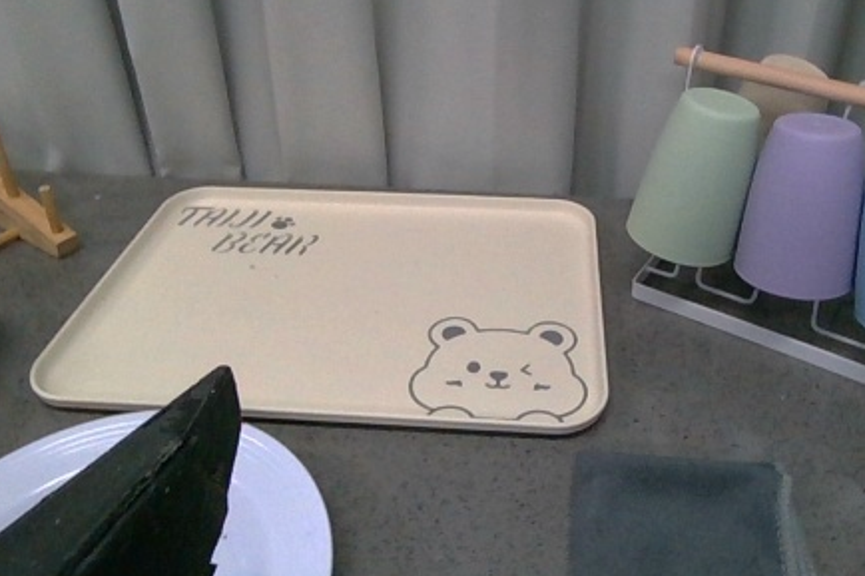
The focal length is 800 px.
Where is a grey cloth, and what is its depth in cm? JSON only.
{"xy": [692, 573], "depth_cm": 39.6}
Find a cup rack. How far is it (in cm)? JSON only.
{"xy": [820, 333], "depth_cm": 55.9}
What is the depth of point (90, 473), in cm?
8.0
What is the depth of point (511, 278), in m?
0.631
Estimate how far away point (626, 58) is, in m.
0.704
